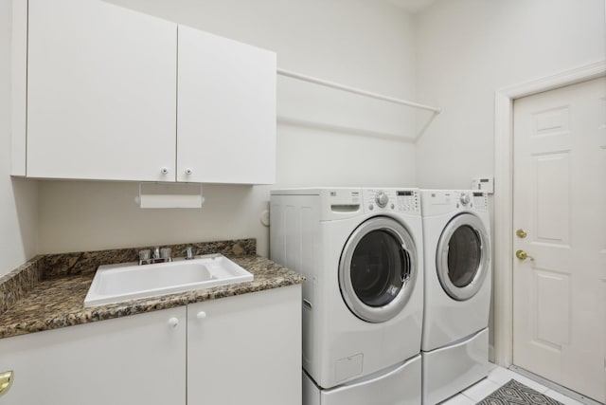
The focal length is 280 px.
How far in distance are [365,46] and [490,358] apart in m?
2.82

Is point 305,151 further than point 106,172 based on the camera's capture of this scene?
Yes

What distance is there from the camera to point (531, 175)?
6.59 ft

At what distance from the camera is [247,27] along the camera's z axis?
193 centimetres

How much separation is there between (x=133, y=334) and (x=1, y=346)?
0.35 meters

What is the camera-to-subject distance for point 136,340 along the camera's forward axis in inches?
40.1

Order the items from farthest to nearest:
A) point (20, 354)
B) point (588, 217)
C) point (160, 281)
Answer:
point (588, 217) → point (160, 281) → point (20, 354)

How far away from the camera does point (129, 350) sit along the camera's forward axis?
1009 millimetres

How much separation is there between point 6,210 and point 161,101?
0.72 m

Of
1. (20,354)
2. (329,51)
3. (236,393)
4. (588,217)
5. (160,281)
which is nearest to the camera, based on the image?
(20,354)

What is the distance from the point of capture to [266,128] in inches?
60.9

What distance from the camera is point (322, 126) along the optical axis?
2.27m

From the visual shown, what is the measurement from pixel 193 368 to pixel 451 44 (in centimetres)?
307

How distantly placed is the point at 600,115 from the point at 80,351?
2921mm

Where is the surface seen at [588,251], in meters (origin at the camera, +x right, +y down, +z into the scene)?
(1.84, 0.32, 1.78)

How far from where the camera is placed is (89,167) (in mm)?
1175

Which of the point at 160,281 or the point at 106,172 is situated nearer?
the point at 106,172

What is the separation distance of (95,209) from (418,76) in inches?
116

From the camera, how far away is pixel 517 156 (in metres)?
2.08

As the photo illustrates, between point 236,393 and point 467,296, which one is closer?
point 236,393

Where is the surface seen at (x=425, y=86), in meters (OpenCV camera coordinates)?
(1.21, -1.14, 2.73)

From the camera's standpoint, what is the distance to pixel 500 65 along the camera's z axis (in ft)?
7.01

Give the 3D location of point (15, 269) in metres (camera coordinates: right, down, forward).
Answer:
(-1.15, 0.27, 1.10)
